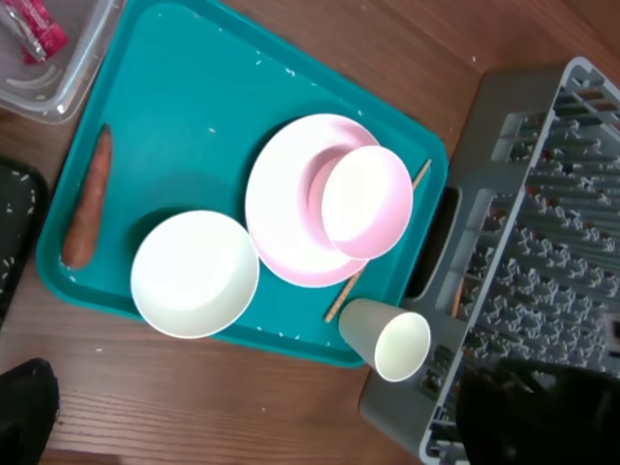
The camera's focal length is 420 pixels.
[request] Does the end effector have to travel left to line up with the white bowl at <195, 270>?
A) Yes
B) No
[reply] A) Yes
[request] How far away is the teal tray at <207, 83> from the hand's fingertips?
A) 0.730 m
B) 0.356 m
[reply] B) 0.356 m
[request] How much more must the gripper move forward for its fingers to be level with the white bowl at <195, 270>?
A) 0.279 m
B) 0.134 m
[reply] A) 0.279 m
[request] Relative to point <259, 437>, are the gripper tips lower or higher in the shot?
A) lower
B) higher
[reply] B) higher
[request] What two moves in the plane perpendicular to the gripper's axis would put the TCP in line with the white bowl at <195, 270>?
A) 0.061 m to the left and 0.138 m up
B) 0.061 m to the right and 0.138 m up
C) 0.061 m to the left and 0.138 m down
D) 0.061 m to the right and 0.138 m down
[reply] C) 0.061 m to the left and 0.138 m down
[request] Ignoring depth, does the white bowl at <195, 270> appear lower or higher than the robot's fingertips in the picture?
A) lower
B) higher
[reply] B) higher
